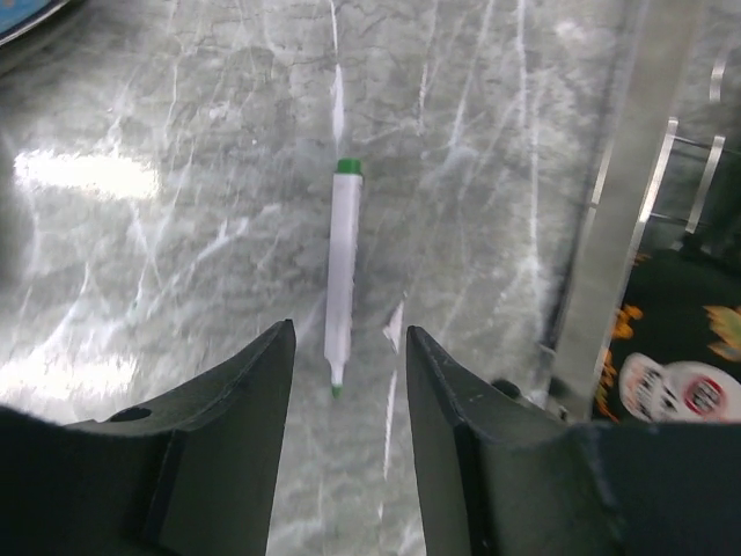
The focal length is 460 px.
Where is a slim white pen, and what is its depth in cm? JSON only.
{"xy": [349, 176], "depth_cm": 20.7}
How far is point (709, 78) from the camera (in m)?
0.260
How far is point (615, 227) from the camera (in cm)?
21.6
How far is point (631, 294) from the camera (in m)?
0.215
